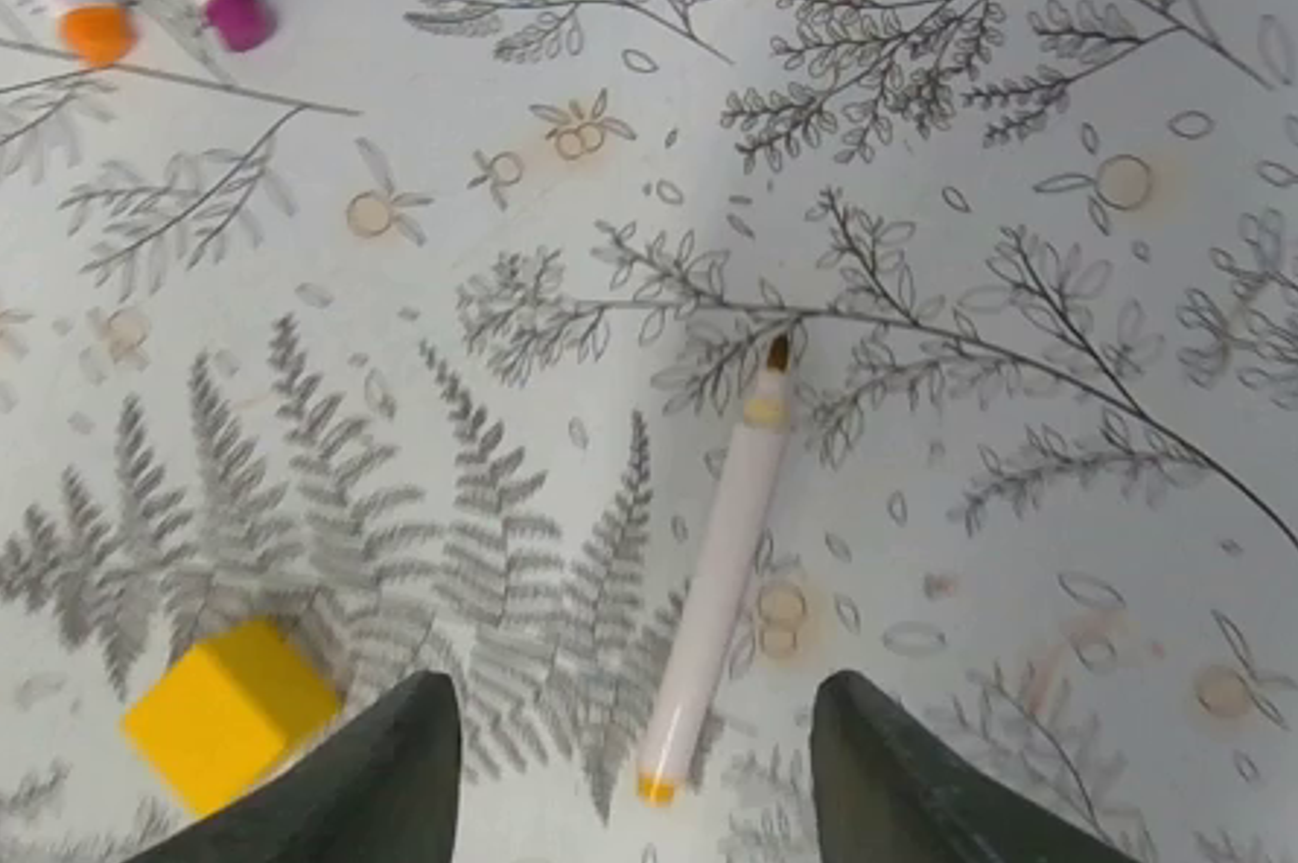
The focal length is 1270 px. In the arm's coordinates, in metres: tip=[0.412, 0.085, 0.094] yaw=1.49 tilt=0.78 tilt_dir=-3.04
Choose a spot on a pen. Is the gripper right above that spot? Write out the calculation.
Pen: pixel (719, 572)
Where the gripper would land: (719, 593)
Offset right in the picture ≈ 0.001 m
Offset up in the picture ≈ 0.004 m
Picture right, in the arm's axes = (cos(yaw), sin(yaw)) = (cos(1.49), sin(1.49)) = (0.081, 0.997)
Picture up, in the arm's axes = (-sin(yaw), cos(yaw)) = (-0.997, 0.081)
Move = offset right * picture right + offset up * picture up = 0.001 * (0.081, 0.997) + 0.004 * (-0.997, 0.081) = (-0.004, 0.001) m
Goal = tip + move = (0.412, 0.085) + (-0.004, 0.001) = (0.408, 0.086) m
Distance to move = sqrt((-0.004)^2 + 0.001^2) = 0.004 m
Lined up (within 0.02 m)? 0.004 < 0.02, so yes
